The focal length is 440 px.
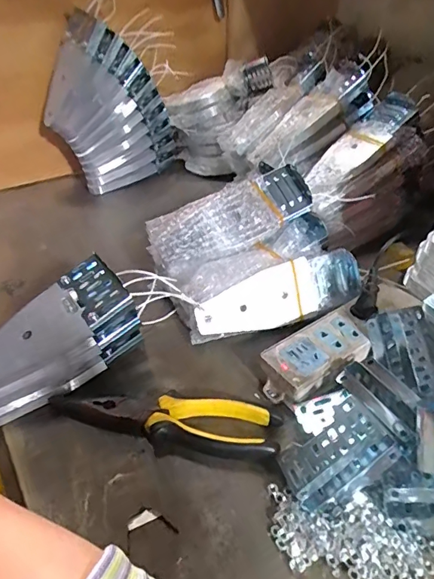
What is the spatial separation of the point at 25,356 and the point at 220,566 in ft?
0.71

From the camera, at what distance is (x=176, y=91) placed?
721mm

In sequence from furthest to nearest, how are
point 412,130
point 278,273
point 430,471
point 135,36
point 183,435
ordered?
point 135,36 → point 412,130 → point 278,273 → point 183,435 → point 430,471

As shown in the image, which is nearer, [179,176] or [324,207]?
[324,207]

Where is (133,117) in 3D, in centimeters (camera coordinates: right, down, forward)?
(-13.4, -27.4, 69.8)

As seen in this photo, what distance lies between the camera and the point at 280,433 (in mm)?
366

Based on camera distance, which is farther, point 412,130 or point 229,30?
point 229,30

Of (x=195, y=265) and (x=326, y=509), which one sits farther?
(x=195, y=265)

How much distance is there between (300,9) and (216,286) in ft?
2.03

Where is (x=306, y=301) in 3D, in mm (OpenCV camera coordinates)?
(94, 13, 462)

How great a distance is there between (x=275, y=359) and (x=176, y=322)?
134 mm

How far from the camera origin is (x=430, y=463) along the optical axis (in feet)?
0.99

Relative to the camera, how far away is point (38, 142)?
701 millimetres

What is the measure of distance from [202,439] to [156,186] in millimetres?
503

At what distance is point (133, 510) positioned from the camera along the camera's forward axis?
0.32 metres

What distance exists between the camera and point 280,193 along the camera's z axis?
49.8 centimetres

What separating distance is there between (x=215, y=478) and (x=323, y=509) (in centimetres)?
8.1

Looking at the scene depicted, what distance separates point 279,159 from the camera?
570 millimetres

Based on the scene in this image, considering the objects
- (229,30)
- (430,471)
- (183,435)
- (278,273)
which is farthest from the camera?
(229,30)

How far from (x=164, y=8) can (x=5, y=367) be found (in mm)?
710

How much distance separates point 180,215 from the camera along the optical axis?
0.50 metres

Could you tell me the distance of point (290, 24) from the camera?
0.79 meters

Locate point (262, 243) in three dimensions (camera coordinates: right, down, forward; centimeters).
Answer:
(5.1, -5.2, 48.7)
